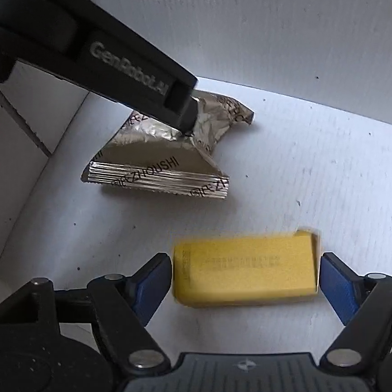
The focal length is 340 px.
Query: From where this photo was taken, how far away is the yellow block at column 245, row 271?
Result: 15.5cm
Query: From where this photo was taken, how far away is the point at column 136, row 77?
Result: 8.9cm
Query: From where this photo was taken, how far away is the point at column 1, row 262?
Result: 21.4cm
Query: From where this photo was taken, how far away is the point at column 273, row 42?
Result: 19.5cm
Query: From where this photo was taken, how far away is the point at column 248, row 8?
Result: 17.9cm
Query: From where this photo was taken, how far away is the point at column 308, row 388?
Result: 4.8cm
